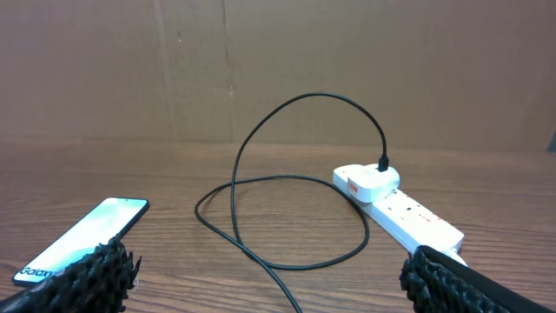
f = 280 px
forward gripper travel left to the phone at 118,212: 10.3 inches.
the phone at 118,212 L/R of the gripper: Left.
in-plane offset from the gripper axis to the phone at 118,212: Left 9.0 inches, then down 6.8 inches.
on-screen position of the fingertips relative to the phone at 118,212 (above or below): Below.
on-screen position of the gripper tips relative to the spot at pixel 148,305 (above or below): Above.
